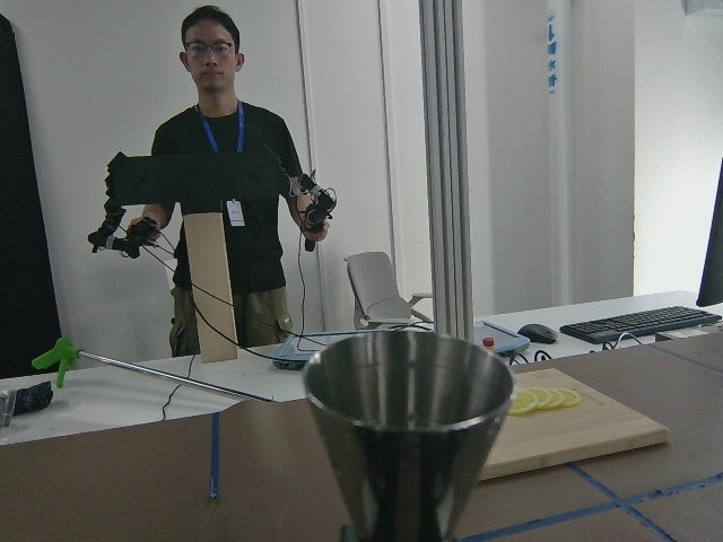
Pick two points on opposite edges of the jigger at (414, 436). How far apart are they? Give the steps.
Actual size: about 5.9 cm
Endpoints: (321, 436), (495, 436)
Size in the image = 495 - 321 = 174 px
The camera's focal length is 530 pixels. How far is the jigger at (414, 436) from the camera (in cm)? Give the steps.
Depth = focal length * actual size / size in the image = 530 * 5.9 / 174 = 18.0 cm
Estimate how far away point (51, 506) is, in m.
0.59
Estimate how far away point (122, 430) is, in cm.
77.3
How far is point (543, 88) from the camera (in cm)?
296.5
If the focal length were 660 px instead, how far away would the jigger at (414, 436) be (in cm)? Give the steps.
Depth = focal length * actual size / size in the image = 660 * 5.9 / 174 = 22.4 cm
